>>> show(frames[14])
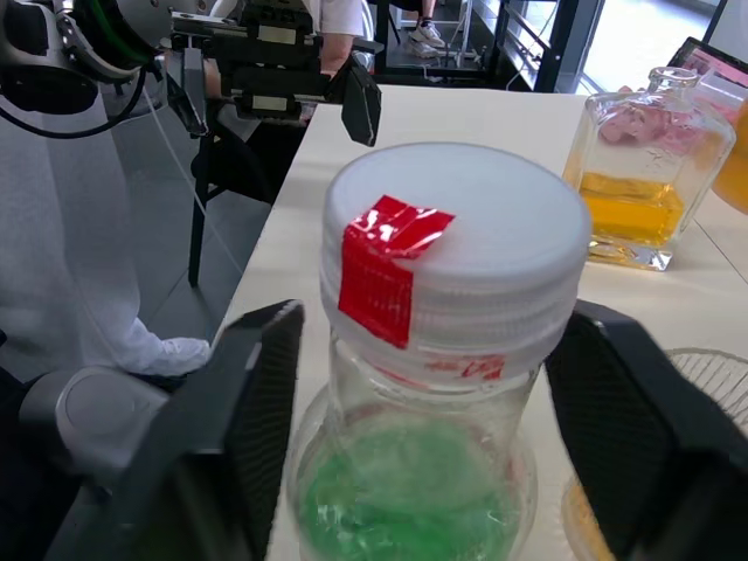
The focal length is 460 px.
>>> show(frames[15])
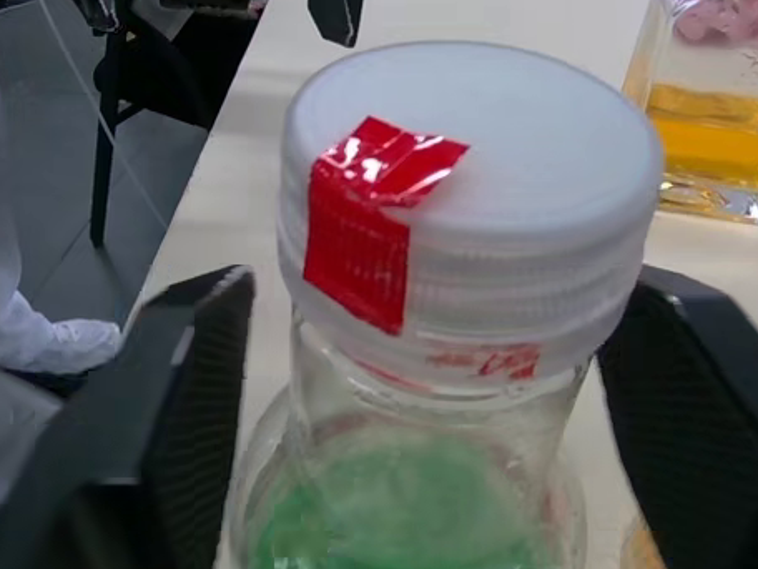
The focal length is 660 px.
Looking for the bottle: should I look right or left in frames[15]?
right

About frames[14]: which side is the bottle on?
right

